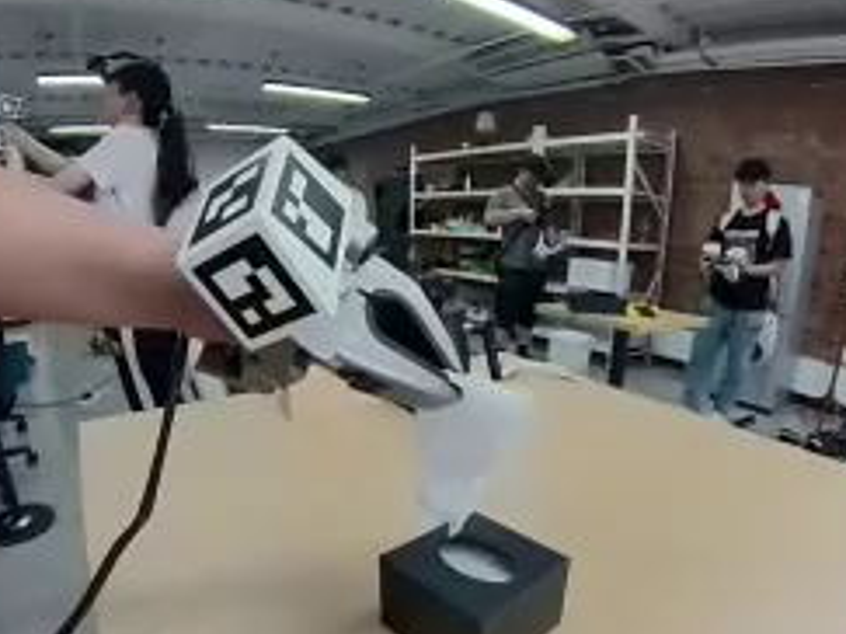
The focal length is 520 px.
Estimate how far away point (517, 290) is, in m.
3.562
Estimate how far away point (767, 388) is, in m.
3.249
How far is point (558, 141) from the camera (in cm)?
405.9
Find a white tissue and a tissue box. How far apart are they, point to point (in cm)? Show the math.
White tissue: at (468, 440), depth ~ 35.8 cm
Tissue box: at (436, 607), depth ~ 37.2 cm
Offset across the image ~ 12.8 cm
Depth offset = 37.2 - 35.8 = 1.4 cm
Total distance = sqrt(offset across the image**2 + depth offset**2) = sqrt(12.8**2 + 1.4**2) = 12.9 cm
